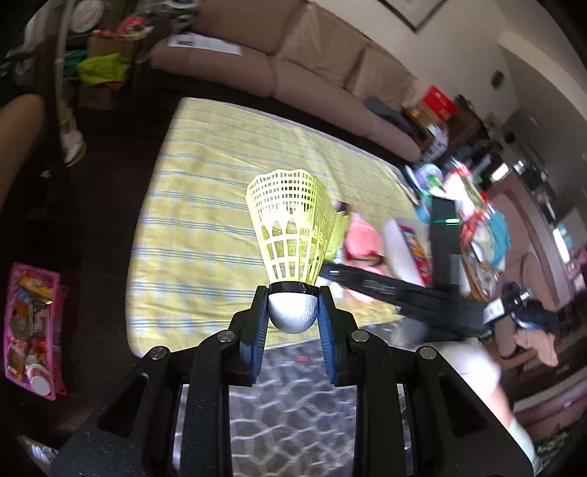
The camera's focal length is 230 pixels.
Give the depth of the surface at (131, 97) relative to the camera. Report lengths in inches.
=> It's roughly 30.1in from the lens.
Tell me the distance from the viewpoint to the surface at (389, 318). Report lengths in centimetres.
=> Roughly 37.4cm.
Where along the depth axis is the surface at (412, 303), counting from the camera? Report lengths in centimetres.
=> Maybe 14.8cm.
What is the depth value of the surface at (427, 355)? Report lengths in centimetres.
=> I'd estimate 6.4cm.
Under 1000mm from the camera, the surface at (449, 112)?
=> no
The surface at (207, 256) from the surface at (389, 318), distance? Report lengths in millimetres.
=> Straight line: 329mm.
